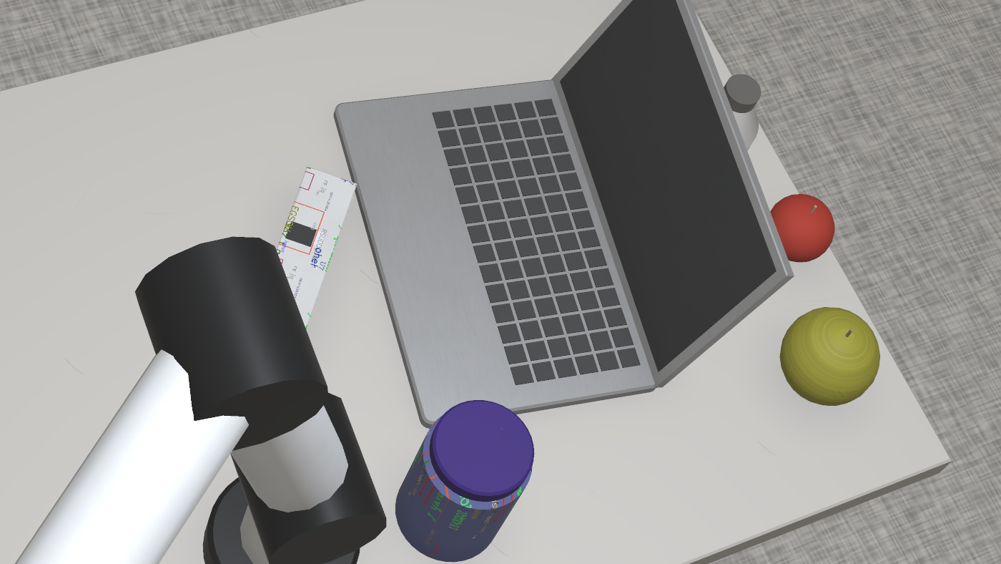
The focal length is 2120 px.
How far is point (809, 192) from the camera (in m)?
3.061
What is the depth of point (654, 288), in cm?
175.6
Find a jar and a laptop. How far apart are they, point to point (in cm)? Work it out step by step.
Jar: at (465, 480), depth ≈ 153.9 cm
Laptop: at (565, 221), depth ≈ 181.0 cm
Offset in the image plane ≈ 21.1 cm
Depth offset = 181.0 - 153.9 = 27.1 cm
Distance = √(offset in the image plane² + depth offset²) = √(21.1² + 27.1²) = 34.3 cm
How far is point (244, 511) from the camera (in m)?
1.593
